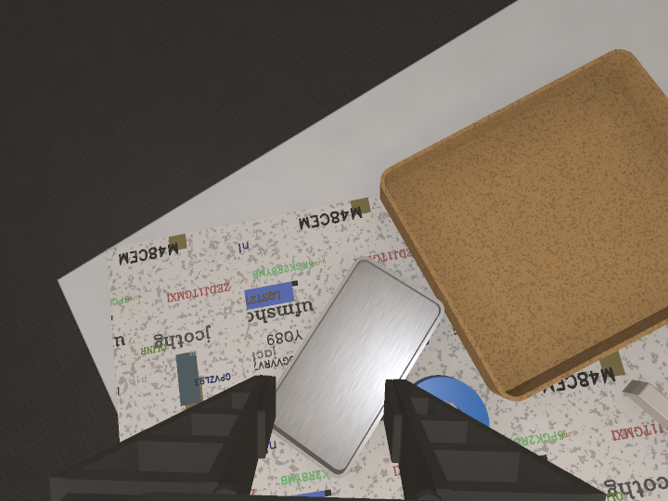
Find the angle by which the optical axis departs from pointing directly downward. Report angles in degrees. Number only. 12
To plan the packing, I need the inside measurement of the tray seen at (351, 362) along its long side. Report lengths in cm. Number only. 16
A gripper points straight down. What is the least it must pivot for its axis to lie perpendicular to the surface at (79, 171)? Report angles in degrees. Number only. 0
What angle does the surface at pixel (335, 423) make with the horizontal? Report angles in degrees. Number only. 0
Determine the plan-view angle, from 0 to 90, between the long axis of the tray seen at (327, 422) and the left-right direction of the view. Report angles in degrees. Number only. 57
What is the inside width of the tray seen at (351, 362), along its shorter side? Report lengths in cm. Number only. 8
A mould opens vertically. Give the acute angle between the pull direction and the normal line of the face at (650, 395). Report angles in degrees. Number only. 1
